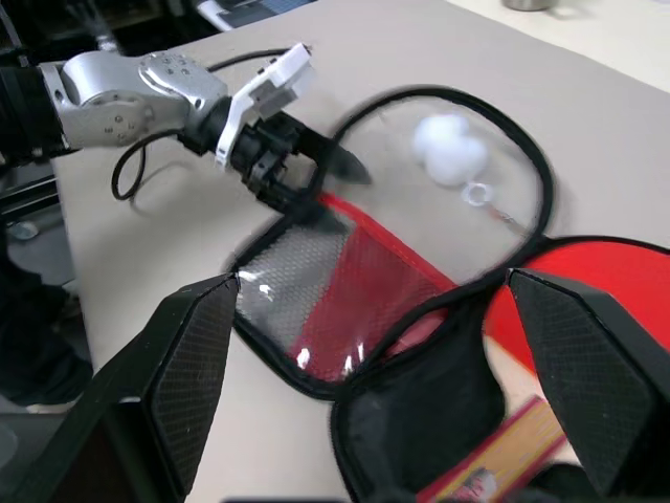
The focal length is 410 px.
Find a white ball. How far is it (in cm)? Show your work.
Position in the image: (450, 150)
Edge pixels: (427, 172), (486, 149)
Size in the image = sqrt((486 - 427)^2 + (172 - 149)^2) = 63 px
True size: about 5.4 cm
Distance from the camera = focal length * true size / size in the image = 410 * 5.4 / 63 = 35.1 cm
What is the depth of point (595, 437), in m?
0.071
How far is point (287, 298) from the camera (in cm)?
29.5
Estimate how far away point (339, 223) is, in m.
0.320
